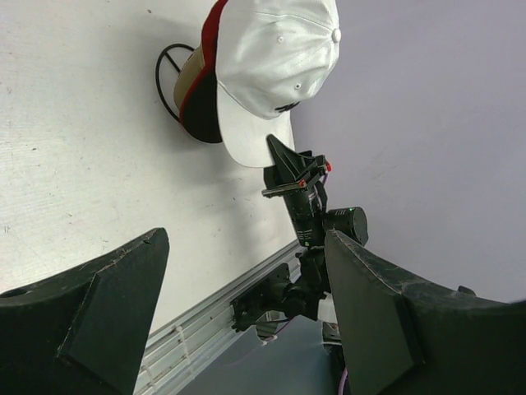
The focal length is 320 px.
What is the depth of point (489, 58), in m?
0.618
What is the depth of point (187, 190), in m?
0.547
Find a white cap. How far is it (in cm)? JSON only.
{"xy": [278, 47], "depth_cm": 37.2}
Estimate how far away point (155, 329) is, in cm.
48.2
